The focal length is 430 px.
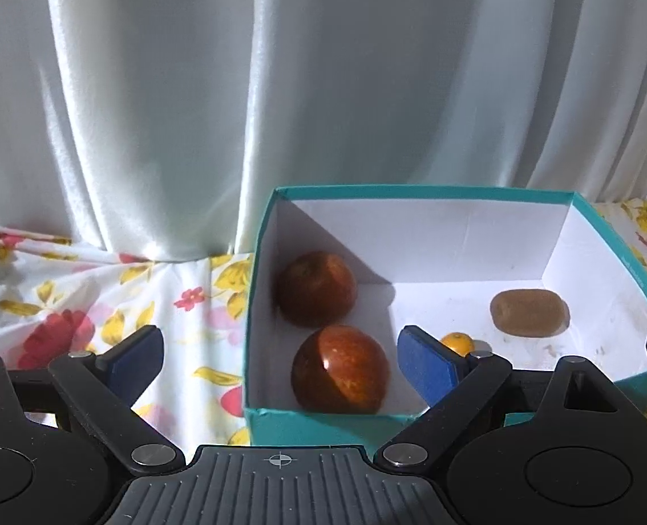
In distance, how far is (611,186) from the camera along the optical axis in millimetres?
522

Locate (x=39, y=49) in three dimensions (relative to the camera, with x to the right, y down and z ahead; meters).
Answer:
(-0.241, -0.181, 0.272)

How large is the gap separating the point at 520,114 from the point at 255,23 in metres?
0.295

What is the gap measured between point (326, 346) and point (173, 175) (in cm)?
20.6

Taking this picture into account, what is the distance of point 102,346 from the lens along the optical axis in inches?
13.44

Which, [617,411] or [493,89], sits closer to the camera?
[617,411]

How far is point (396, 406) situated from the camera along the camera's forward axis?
302 mm

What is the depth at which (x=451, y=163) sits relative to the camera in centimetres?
44.4

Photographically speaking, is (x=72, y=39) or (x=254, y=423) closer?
(x=254, y=423)

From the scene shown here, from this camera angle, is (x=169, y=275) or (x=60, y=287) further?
(x=169, y=275)

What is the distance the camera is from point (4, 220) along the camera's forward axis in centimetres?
36.0

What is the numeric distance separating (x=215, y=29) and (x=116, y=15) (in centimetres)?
8.0

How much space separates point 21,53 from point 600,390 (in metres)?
0.429

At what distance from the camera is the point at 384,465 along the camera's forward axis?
0.064 metres

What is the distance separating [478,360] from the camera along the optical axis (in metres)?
0.101

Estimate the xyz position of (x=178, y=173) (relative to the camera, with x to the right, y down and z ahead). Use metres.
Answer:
(-0.130, -0.080, 0.363)

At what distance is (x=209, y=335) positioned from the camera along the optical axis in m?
0.361

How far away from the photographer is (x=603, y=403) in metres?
0.077

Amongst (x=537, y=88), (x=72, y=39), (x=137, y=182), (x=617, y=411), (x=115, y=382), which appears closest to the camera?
(x=617, y=411)

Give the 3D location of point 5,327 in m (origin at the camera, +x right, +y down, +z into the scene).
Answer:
(-0.273, 0.064, 0.294)

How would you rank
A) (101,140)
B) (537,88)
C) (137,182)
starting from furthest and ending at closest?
(537,88)
(137,182)
(101,140)

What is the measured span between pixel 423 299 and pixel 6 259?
421mm

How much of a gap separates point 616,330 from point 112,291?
472 mm
